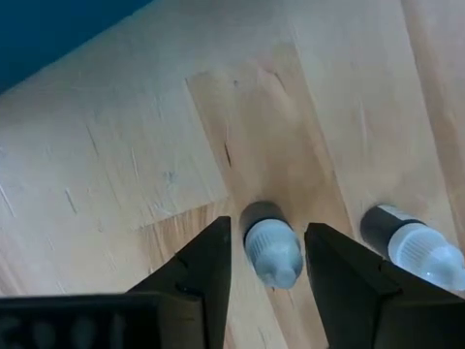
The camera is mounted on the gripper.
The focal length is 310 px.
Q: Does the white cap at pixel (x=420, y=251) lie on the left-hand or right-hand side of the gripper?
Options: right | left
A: right
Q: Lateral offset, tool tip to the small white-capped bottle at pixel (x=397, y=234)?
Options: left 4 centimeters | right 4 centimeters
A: right 4 centimeters
